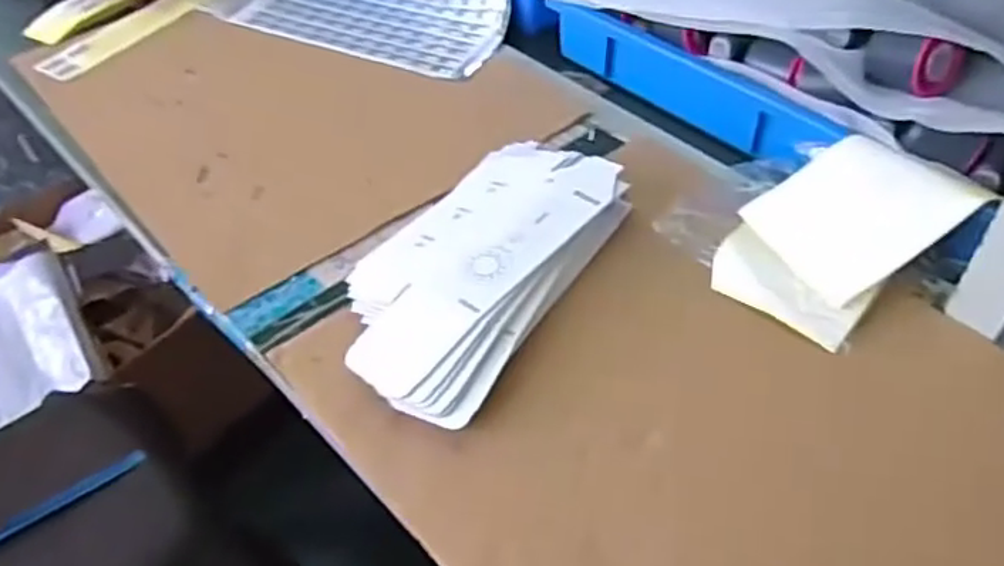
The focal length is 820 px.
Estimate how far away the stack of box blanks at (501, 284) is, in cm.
64.2
